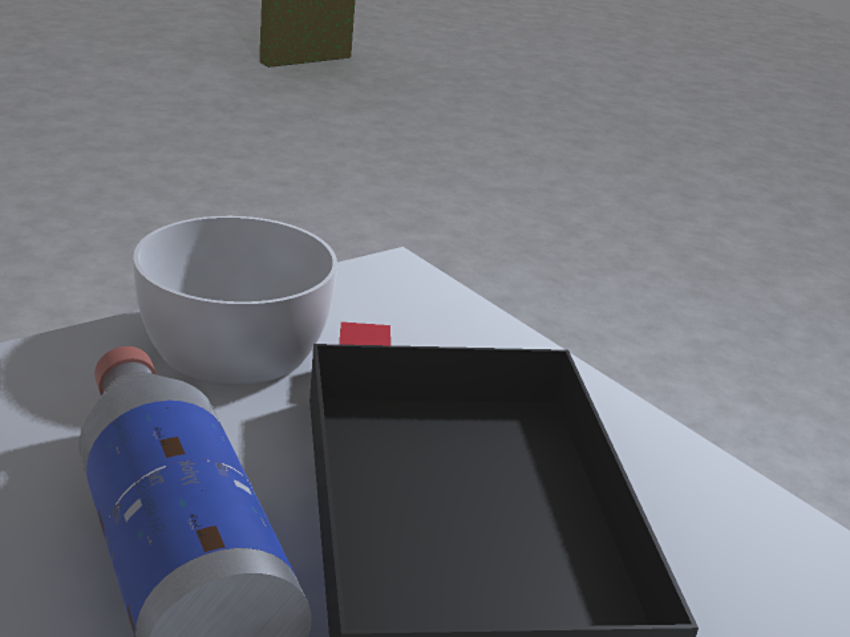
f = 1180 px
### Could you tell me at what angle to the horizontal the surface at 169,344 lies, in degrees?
about 74°

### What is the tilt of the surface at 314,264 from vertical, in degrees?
about 4°

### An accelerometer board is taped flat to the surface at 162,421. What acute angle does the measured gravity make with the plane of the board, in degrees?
about 87°

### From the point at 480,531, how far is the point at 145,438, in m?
about 0.17 m

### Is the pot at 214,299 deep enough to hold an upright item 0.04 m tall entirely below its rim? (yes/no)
yes

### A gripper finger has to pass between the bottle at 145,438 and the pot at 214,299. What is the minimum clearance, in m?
about 0.04 m

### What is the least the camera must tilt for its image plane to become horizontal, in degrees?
about 62°

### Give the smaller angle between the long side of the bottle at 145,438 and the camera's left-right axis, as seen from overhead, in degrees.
about 66°

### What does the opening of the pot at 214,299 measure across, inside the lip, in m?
about 0.11 m

